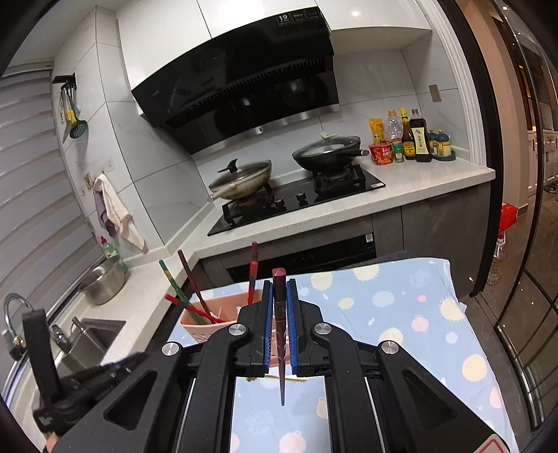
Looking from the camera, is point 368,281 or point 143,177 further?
point 143,177

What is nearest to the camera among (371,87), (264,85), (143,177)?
(143,177)

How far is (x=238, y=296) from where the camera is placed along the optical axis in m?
0.350

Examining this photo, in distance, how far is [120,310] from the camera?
568 mm

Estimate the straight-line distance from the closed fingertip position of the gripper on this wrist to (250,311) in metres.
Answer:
0.037

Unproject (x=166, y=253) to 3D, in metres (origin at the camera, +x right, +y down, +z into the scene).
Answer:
(-0.485, 0.080, 0.831)

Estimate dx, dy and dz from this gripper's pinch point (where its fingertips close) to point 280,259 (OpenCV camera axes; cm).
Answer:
(0.0, 5.6, 68.2)

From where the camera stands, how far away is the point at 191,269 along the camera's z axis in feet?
2.468

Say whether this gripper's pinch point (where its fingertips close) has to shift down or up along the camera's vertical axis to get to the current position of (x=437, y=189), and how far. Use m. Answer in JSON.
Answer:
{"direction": "up", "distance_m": 0.198}

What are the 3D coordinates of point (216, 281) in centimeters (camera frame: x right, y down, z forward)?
(-27.3, 20.1, 89.0)

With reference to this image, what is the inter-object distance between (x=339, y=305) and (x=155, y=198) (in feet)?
2.766

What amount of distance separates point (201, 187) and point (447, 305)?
131.7cm

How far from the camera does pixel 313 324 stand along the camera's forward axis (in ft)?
0.273

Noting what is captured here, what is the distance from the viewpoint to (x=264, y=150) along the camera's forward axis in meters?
1.176

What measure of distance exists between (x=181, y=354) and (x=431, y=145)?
121.1 centimetres

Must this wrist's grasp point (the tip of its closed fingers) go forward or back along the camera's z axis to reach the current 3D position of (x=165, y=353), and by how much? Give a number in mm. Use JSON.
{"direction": "back", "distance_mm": 70}

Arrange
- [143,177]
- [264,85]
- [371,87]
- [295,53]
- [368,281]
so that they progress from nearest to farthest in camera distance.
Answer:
[368,281], [295,53], [143,177], [264,85], [371,87]

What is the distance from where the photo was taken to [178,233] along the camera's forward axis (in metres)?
0.922

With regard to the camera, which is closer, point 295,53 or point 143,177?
point 295,53

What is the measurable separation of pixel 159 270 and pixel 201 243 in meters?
0.211

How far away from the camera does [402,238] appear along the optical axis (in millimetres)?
732

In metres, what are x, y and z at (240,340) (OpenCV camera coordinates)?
(-0.015, 0.040, 0.073)

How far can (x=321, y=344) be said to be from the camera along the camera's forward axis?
7.2 centimetres

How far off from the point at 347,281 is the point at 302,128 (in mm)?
938

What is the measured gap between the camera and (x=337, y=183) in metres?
0.892

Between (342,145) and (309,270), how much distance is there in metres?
0.523
